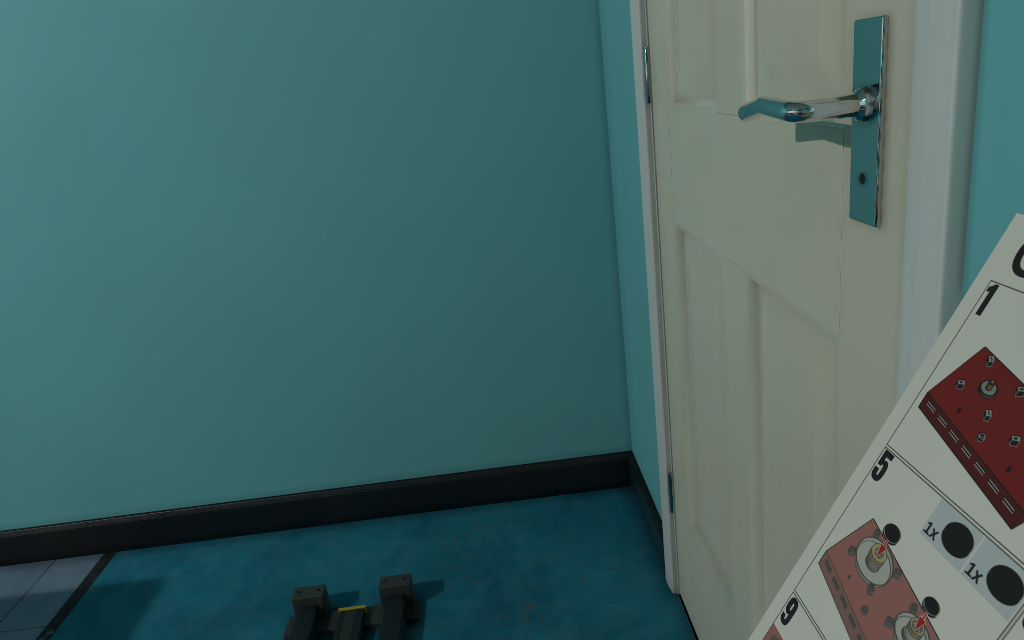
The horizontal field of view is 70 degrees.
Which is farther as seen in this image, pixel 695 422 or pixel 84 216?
pixel 84 216

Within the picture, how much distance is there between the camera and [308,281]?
1.76 metres

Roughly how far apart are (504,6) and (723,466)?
1089mm

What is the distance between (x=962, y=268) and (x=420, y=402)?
1532mm

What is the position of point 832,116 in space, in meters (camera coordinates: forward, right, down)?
(0.535, 0.236, -0.150)

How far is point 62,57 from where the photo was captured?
1588mm

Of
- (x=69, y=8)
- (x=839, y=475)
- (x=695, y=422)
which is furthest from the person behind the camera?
(x=69, y=8)

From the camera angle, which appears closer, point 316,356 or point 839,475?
point 839,475

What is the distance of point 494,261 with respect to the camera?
1.77 metres

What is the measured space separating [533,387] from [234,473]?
0.82m

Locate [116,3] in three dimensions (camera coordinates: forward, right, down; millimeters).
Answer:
(1560, -848, -679)

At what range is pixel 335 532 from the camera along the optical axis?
191.8cm

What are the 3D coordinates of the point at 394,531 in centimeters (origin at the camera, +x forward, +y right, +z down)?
(189.0, -30.5, 55.0)

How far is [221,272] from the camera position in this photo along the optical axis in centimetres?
174.8

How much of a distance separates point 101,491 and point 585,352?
132.0 cm

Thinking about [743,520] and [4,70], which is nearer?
[743,520]

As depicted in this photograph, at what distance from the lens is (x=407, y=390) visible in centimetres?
186.3

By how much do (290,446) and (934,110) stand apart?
1739mm

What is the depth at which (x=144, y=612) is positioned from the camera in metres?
1.70

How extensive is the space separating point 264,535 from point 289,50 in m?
1.23

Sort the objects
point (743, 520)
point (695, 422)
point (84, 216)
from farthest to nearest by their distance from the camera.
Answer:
point (84, 216) → point (695, 422) → point (743, 520)

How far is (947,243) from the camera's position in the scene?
0.45 m

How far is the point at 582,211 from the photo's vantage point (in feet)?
5.71
